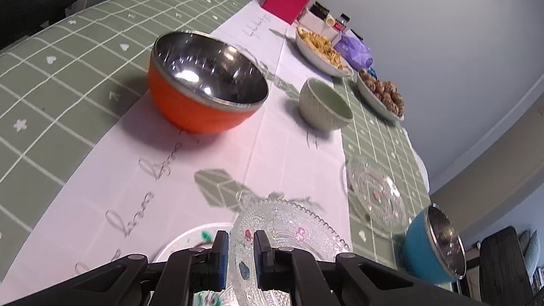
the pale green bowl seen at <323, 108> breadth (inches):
3.3
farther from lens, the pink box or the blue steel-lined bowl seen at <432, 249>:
pink box
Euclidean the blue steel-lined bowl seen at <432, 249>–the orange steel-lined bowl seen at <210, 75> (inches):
13.8
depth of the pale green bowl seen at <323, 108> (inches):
15.2
